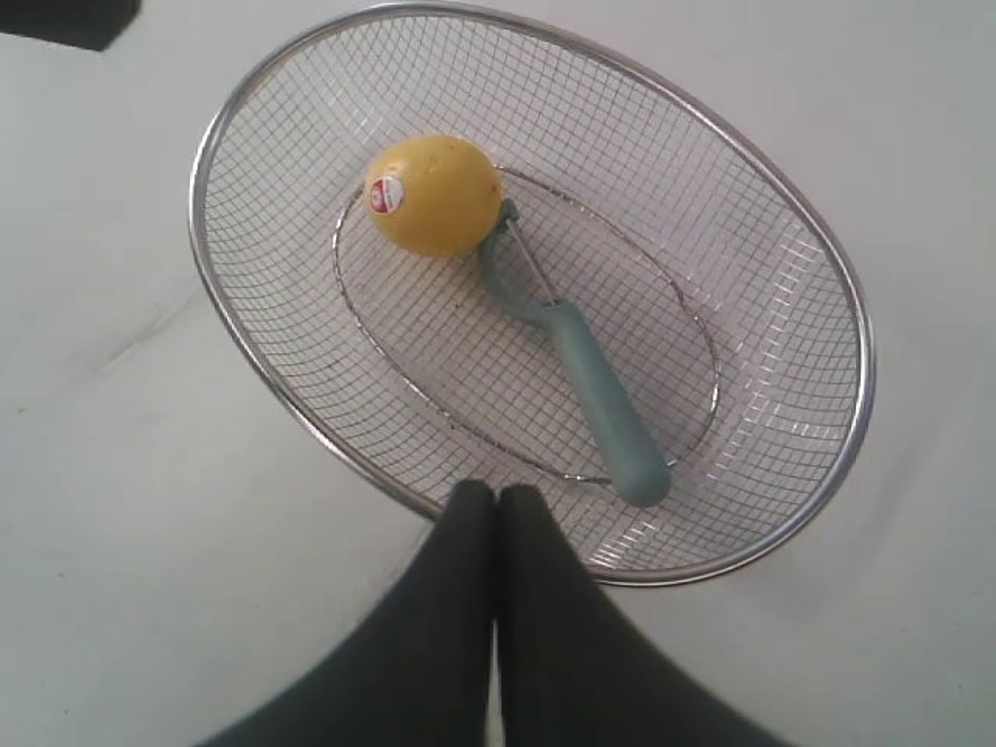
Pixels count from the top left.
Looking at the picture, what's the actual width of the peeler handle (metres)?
around 0.021 m
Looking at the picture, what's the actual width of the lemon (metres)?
around 0.059 m
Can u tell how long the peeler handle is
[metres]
around 0.103 m
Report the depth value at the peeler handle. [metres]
around 0.325 m
